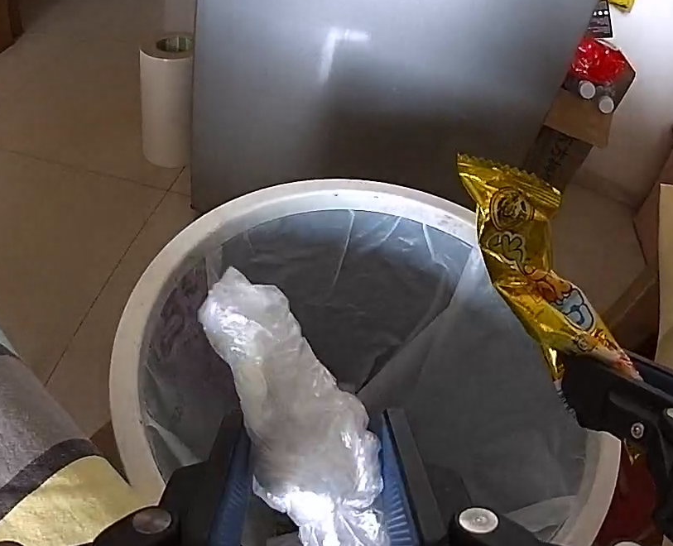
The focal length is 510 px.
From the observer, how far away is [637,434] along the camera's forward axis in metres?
0.126

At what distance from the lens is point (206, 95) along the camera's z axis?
68.5 cm

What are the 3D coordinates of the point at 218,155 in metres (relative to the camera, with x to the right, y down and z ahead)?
(-0.181, -0.182, 0.760)

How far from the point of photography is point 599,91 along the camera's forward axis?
83.2 cm

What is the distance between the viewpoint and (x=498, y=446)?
294mm

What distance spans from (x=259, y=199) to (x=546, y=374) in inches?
7.50

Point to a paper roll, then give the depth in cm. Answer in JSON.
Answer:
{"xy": [165, 102], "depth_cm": 86.7}

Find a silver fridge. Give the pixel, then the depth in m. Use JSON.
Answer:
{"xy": [392, 28], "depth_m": 0.553}

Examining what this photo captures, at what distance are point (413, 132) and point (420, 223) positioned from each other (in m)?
0.392

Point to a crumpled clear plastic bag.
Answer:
(293, 400)

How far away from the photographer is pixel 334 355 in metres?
0.383

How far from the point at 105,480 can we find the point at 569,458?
21.8 cm

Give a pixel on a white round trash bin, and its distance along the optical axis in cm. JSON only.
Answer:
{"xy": [127, 342], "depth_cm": 20.1}

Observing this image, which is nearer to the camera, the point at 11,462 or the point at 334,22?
the point at 11,462

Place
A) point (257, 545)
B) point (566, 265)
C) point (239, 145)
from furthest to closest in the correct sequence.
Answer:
point (566, 265), point (239, 145), point (257, 545)

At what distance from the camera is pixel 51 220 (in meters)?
0.837

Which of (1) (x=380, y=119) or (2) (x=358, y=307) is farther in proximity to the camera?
(1) (x=380, y=119)

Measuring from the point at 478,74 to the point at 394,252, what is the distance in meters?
0.370

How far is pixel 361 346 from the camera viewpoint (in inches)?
14.89

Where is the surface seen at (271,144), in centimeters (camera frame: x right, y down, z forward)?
(-9.4, -18.8, 72.1)

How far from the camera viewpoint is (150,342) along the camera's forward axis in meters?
0.215
